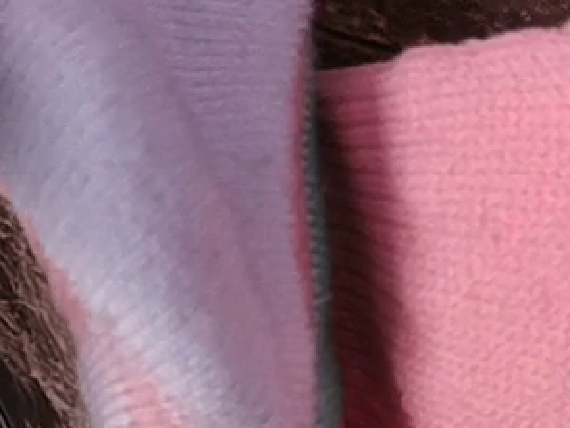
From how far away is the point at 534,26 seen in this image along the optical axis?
67 millimetres

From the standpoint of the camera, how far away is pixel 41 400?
13.9 centimetres

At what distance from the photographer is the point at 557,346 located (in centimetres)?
5.5

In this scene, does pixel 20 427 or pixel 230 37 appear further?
pixel 20 427

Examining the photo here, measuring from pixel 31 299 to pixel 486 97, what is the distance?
0.111 m

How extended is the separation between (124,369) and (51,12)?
1.16 inches

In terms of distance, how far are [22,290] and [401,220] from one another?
10.2 centimetres

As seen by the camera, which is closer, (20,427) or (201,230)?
(201,230)

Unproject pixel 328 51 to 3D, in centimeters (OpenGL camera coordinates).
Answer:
(0.6, 2.1, -8.3)

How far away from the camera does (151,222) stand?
1.93 inches

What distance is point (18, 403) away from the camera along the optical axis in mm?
147

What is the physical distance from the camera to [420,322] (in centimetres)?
6.3

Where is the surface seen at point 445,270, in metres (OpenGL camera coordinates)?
(0.015, -0.005, -0.060)

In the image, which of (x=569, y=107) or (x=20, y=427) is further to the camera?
(x=20, y=427)

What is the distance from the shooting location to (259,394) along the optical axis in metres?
0.052

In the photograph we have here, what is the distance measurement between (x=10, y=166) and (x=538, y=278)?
0.046 metres

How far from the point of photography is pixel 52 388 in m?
0.135

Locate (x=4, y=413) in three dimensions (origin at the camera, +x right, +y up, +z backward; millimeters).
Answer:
(-72, -50, -153)

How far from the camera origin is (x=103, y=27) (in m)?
0.048
